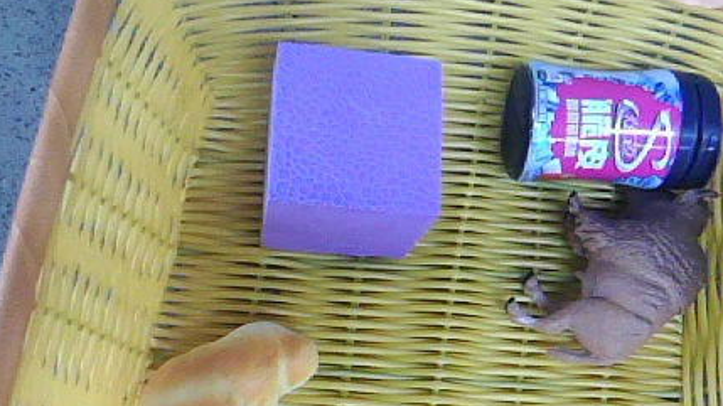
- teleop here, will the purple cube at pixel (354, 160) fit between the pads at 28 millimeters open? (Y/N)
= N
